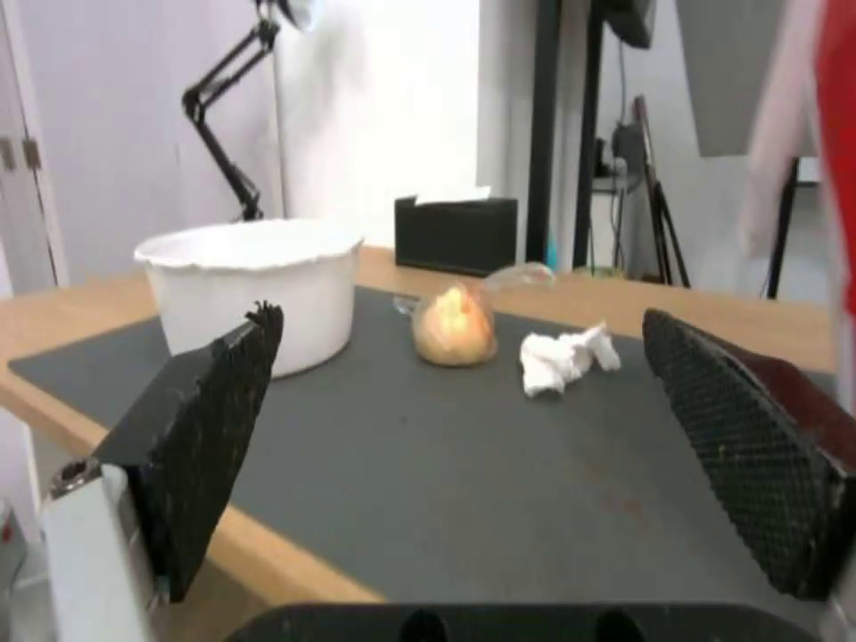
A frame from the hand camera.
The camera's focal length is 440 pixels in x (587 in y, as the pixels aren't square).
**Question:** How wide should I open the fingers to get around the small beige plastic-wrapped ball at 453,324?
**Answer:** ~8.2 cm

